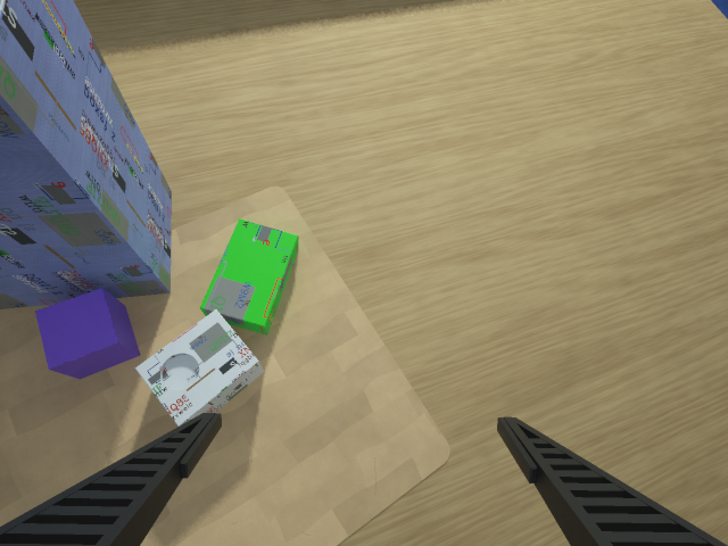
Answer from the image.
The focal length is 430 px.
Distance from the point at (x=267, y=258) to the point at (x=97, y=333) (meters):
0.15
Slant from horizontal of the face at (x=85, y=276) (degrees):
90
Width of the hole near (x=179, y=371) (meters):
0.03
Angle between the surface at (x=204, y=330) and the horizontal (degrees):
0
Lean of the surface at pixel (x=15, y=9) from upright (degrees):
0
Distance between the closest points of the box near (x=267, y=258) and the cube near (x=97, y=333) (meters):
0.06
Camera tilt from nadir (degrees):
24
